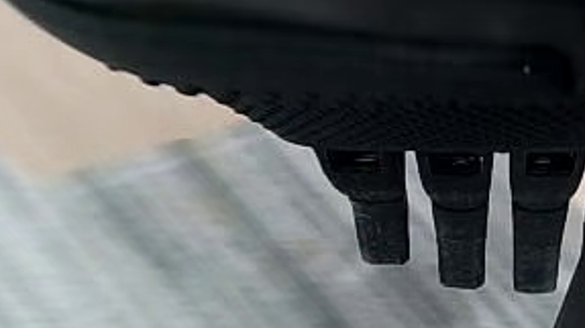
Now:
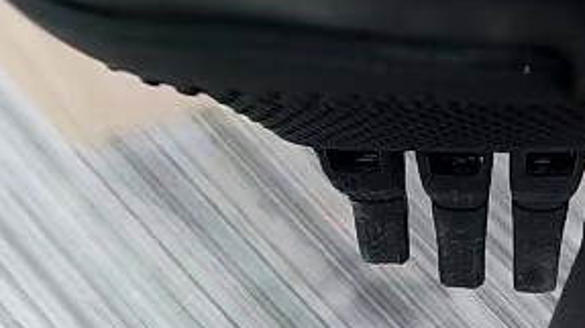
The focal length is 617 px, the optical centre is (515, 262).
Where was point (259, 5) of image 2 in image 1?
on the gripper
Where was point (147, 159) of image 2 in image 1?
[116, 196]
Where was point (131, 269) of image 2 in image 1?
[91, 313]
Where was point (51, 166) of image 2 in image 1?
[13, 203]
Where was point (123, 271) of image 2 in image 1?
[82, 316]
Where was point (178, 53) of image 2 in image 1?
on the gripper
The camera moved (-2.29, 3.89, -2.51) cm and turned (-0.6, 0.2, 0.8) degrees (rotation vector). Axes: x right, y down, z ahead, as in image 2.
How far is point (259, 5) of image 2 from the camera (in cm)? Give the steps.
Same point in image 1: it moves with the camera, so can't triangulate
Depth ≈ 5.2 cm
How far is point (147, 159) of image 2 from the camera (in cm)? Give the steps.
Same point in image 1: (116, 196)
Lens distortion: small
Corrected for the turn = (116, 196) rotated by (0.6, -0.2, -0.8) degrees = (112, 195)
Disparity in y = 195 − 159 = 36 px
Pixels from centre = 195 − 262 = -67 px
Depth = (focal length × move down − pixels from centre × move ahead) ÷ disparity = (617 × 3.89 − (-67) × (-2.51)) ÷ 36 = (2400.13 − 168.17) ÷ 36 = 2231.96 ÷ 36 = 62.0 cm
